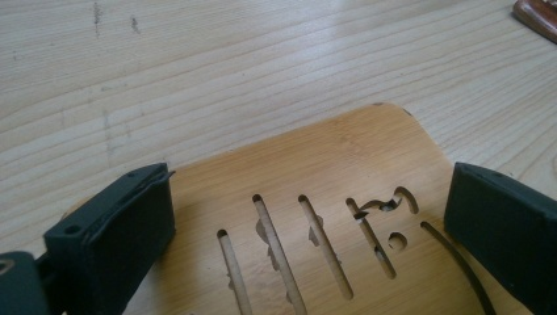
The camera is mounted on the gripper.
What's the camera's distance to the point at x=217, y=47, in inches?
~6.1 inches
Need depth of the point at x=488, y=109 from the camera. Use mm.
~135 millimetres
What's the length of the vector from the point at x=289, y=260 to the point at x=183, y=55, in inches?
~4.7 inches
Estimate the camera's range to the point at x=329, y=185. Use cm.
~10.7 centimetres
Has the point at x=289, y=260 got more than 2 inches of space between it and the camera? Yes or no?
Yes
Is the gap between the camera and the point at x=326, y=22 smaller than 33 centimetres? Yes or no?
Yes
